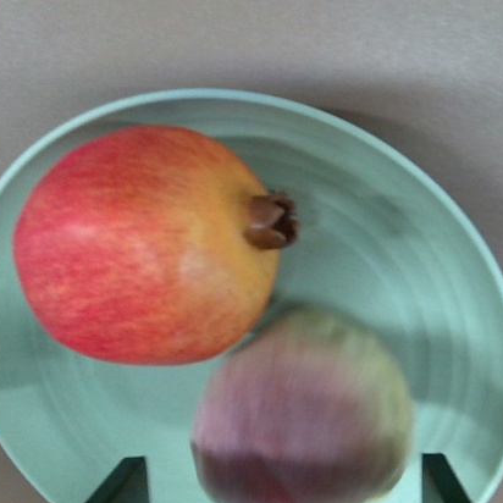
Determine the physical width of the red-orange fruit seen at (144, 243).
7.5 centimetres
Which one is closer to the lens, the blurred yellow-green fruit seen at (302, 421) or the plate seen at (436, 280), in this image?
The blurred yellow-green fruit
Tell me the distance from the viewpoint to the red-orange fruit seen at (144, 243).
12.5 centimetres
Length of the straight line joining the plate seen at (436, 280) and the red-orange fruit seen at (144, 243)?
10.1 centimetres
